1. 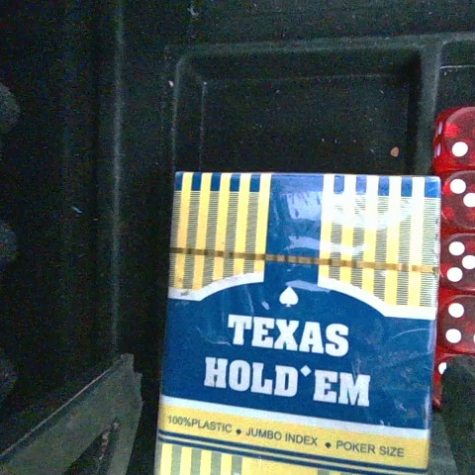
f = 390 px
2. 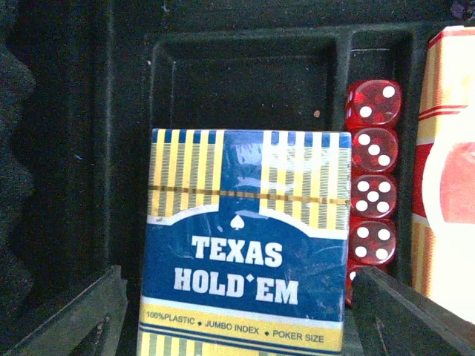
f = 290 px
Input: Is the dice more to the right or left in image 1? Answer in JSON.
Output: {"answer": "right"}
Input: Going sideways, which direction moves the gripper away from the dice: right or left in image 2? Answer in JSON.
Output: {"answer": "left"}
